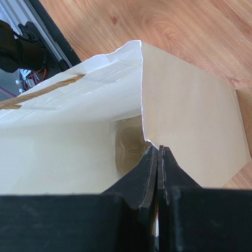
| the spot at (123,187) z-depth | 3 in |
| the spot at (227,15) distance from viewpoint | 14 in |
| the spot at (117,142)/the spot at (93,33) closer to camera | the spot at (117,142) |
